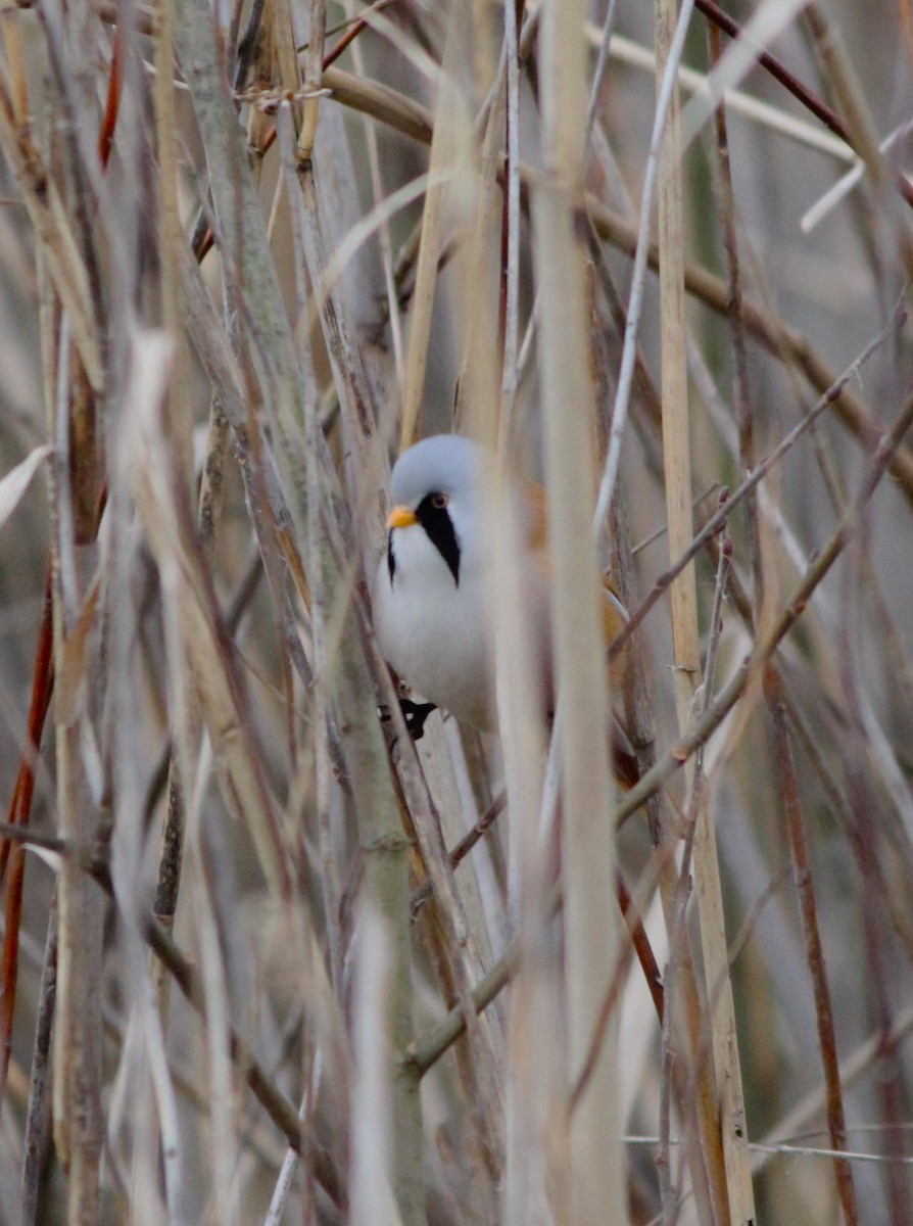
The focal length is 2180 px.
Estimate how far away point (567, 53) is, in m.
0.296
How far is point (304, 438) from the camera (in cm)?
32.7
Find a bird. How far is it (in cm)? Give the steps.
Location: (460, 586)
Edge pixels: (416, 443), (624, 785)
Span in pixels = √((624 - 416)² + (785 - 443)²) = 400 px
True span ≈ 8.2 cm
Distance from the camera = focal length × true span / span in pixels = 2180 × 8.2 / 400 = 44.7 cm
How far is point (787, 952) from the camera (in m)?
0.548
